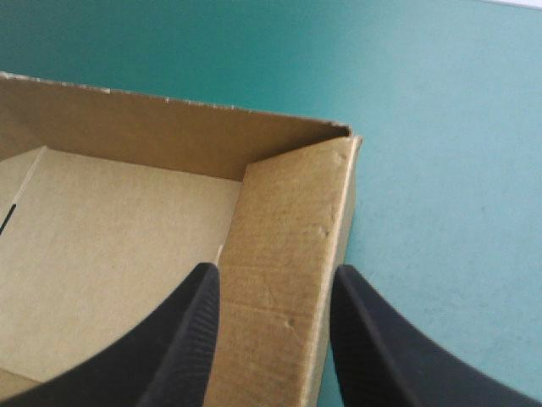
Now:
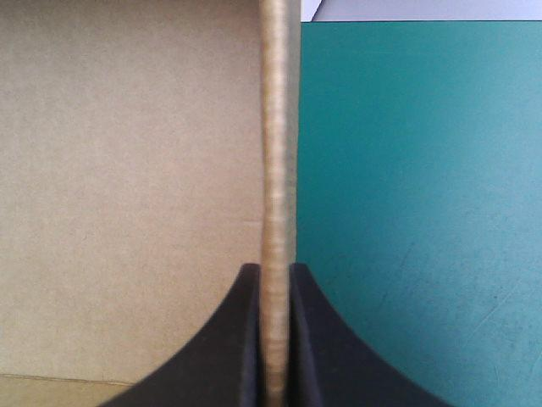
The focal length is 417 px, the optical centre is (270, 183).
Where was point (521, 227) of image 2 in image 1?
[374, 211]
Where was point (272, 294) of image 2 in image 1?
moved
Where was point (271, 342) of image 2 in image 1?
moved
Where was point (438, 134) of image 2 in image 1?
[292, 96]
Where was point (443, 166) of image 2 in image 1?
hidden
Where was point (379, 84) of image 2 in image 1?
[230, 28]
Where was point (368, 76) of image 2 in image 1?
[217, 17]
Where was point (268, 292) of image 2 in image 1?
moved
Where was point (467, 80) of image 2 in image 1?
[327, 36]
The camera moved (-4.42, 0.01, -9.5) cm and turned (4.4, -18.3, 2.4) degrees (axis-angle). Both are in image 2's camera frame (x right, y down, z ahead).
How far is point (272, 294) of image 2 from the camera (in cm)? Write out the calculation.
In image 1: it moved, so can't triangulate
Estimated depth ≈ 9.5 cm
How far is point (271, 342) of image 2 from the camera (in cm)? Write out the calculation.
In image 1: it moved, so can't triangulate
Estimated depth ≈ 9.5 cm
